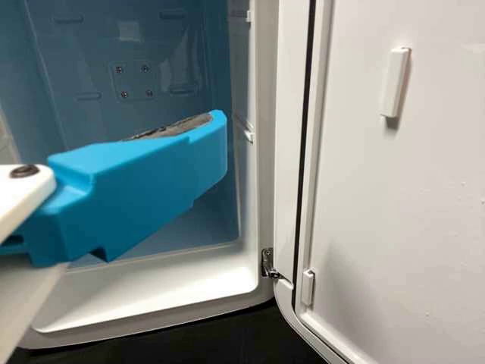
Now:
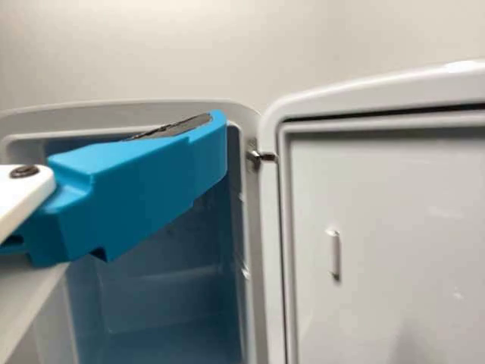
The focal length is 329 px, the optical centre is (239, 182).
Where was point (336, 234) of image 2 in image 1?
[406, 50]
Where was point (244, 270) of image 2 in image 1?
[246, 130]
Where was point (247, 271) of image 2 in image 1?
[251, 130]
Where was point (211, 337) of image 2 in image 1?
[203, 213]
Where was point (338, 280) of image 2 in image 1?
[393, 127]
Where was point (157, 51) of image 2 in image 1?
out of view
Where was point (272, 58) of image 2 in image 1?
out of view
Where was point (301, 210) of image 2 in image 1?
[347, 19]
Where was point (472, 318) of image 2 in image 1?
out of view
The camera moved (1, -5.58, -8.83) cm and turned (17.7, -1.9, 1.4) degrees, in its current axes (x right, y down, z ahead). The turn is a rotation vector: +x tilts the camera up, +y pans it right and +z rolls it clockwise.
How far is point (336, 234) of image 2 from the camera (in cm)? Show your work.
Match in image 1: (406, 50)
Lens distortion: small
Without the rotation = (406, 50) rotated by (-17.7, 1.9, -1.4) degrees = (405, 153)
Parallax in y = 153 − 234 = -81 px
Pixels from centre = 153 − 182 = -29 px
Depth = (focal length × move down − pixels from centre × move ahead) ÷ parallax = (329 × (-5.58) − (-29) × (-8.83)) ÷ (-81) = (-1835.82 − 256.07) ÷ (-81) = -2091.89 ÷ (-81) = 25.8 cm
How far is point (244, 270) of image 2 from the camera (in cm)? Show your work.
Match in image 1: (246, 130)
Lens distortion: small
Without the rotation = (246, 130) rotated by (-17.7, 1.9, -1.4) degrees = (257, 232)
Parallax in y = 232 − 270 = -38 px
Pixels from centre = 232 − 182 = 50 px
Depth = (focal length × move down − pixels from centre × move ahead) ÷ parallax = (329 × (-5.58) − 50 × (-8.83)) ÷ (-38) = (-1835.82 − (-441.5)) ÷ (-38) = -1394.32 ÷ (-38) = 36.7 cm
